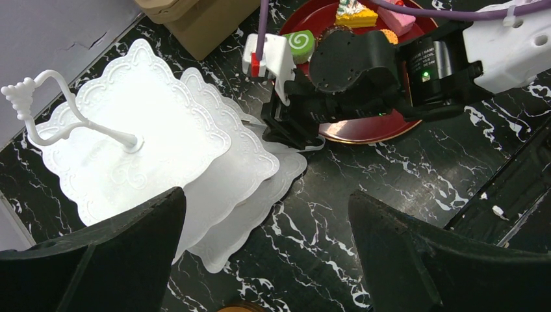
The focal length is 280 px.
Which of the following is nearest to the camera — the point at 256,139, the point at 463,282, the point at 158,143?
the point at 463,282

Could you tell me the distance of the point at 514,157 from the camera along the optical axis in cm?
45.1

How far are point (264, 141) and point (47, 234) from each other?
0.456 m

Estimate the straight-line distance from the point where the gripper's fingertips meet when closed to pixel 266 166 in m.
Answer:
0.203

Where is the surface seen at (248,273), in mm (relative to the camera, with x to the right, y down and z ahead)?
(-37, 192, 470)

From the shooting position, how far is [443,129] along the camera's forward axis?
47.3 centimetres

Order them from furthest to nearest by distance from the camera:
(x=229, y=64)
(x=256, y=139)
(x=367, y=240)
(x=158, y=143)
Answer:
1. (x=229, y=64)
2. (x=256, y=139)
3. (x=158, y=143)
4. (x=367, y=240)

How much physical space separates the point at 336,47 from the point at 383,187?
290 mm

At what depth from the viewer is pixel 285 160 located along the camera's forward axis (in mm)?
481

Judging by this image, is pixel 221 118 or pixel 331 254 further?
pixel 331 254

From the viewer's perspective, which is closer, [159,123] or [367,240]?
[367,240]

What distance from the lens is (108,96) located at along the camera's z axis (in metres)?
0.273

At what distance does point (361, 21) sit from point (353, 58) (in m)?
0.318

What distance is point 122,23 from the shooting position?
600 millimetres

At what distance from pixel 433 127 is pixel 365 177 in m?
0.145

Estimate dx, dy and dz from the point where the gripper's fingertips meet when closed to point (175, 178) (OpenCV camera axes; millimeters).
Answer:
(-81, -1, 96)

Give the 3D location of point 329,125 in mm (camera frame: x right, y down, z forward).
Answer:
(104, -59, 494)

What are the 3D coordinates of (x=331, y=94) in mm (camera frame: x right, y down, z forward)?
(57, -60, 263)

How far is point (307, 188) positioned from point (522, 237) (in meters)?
0.335

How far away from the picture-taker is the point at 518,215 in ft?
1.421

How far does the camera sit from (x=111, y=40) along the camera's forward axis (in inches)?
23.67

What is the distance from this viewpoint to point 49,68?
0.567 meters

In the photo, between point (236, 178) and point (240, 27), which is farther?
point (240, 27)

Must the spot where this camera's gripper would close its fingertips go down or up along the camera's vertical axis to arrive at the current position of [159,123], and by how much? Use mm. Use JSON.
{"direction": "up", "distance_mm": 50}

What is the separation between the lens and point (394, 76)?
9.86 inches

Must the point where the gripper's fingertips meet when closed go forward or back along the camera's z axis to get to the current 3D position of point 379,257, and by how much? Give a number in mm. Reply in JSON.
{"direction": "back", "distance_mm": 42}

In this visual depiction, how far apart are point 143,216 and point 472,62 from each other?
27.9cm
